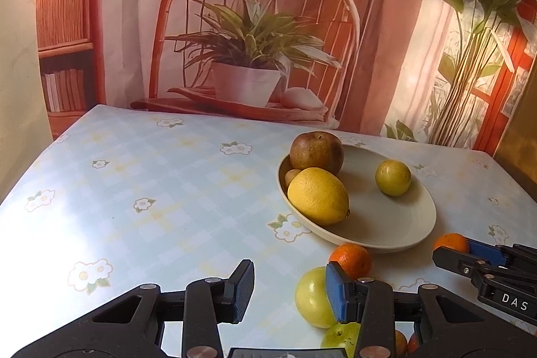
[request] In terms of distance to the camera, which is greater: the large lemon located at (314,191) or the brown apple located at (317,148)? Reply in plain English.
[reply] Seen from the camera, of the large lemon located at (314,191) and the brown apple located at (317,148) the further one is the brown apple.
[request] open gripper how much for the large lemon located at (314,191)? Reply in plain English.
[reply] From the image, the width of the large lemon located at (314,191) is estimated at 6.3 cm.
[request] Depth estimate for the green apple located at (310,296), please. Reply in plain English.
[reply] The green apple located at (310,296) lies at roughly 20.3 cm from the camera.
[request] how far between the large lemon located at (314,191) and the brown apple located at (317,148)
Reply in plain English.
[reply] Straight-line distance, the large lemon located at (314,191) to the brown apple located at (317,148): 7.2 cm.
